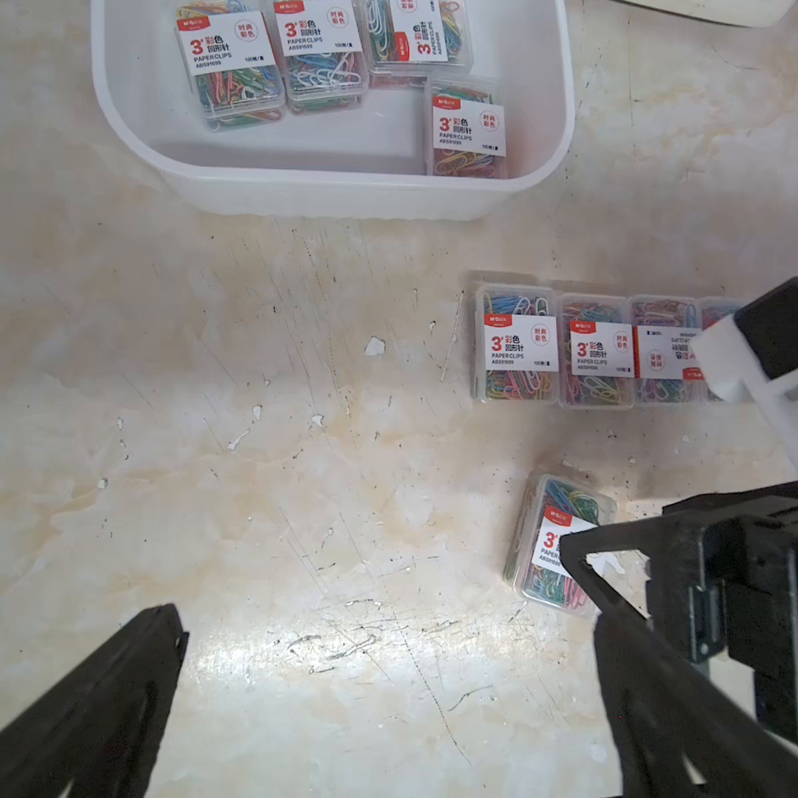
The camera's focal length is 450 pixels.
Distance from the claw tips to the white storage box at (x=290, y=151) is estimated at 26.8 cm.
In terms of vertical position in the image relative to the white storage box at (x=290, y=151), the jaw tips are further down.
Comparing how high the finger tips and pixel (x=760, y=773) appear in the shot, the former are higher.
